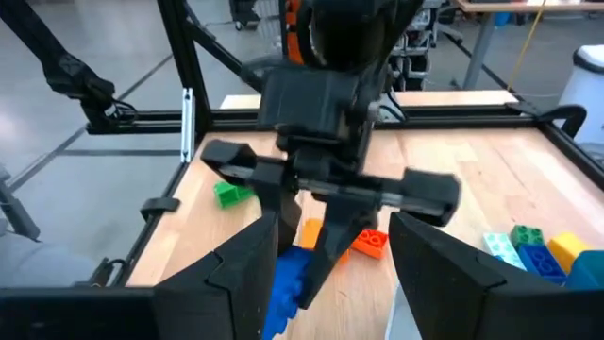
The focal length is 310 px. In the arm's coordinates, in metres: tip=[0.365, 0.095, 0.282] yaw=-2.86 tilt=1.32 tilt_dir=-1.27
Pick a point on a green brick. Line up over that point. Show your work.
Green brick: at (527, 235)
Spot straight below the gripper: below the image
Error right in the image ≈ 0.270 m
Error up in the image ≈ 0.204 m
Image right, in the arm's axes = (cos(yaw), sin(yaw)) = (cos(-2.86), sin(-2.86)) = (-0.961, -0.278)
Image up, in the arm's axes = (-sin(yaw), cos(yaw)) = (0.278, -0.961)
Move = error right * image right + error up * image up = 0.270 * (-0.961, -0.278) + 0.204 * (0.278, -0.961) = (-0.203, -0.271) m
New position = tip + move = (0.365, 0.095) + (-0.203, -0.271) = (0.162, -0.176) m
Distance to move = sqrt((-0.203)^2 + (-0.271)^2) = 0.339 m
Already lined up (within 0.02 m)? 0.339 >= 0.02, so no
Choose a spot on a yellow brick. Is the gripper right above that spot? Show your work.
Yellow brick: at (564, 246)
Spot straight below the gripper: below the image
Error right in the image ≈ 0.299 m
Error up in the image ≈ 0.178 m
Image right, in the arm's axes = (cos(yaw), sin(yaw)) = (cos(-2.86), sin(-2.86)) = (-0.961, -0.278)
Image up, in the arm's axes = (-sin(yaw), cos(yaw)) = (0.278, -0.961)
Move = error right * image right + error up * image up = 0.299 * (-0.961, -0.278) + 0.178 * (0.278, -0.961) = (-0.238, -0.254) m
New position = tip + move = (0.365, 0.095) + (-0.238, -0.254) = (0.127, -0.159) m
Distance to move = sqrt((-0.238)^2 + (-0.254)^2) = 0.348 m
Lined up (within 0.02 m)? 0.348 >= 0.02, so no
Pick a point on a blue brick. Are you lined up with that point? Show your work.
Blue brick: at (538, 259)
Spot straight below the gripper: below the image
Error right in the image ≈ 0.264 m
Error up in the image ≈ 0.168 m
Image right, in the arm's axes = (cos(yaw), sin(yaw)) = (cos(-2.86), sin(-2.86)) = (-0.961, -0.278)
Image up, in the arm's axes = (-sin(yaw), cos(yaw)) = (0.278, -0.961)
Move = error right * image right + error up * image up = 0.264 * (-0.961, -0.278) + 0.168 * (0.278, -0.961) = (-0.207, -0.235) m
New position = tip + move = (0.365, 0.095) + (-0.207, -0.235) = (0.158, -0.140) m
Distance to move = sqrt((-0.207)^2 + (-0.235)^2) = 0.313 m
Lined up (within 0.02 m)? 0.313 >= 0.02, so no
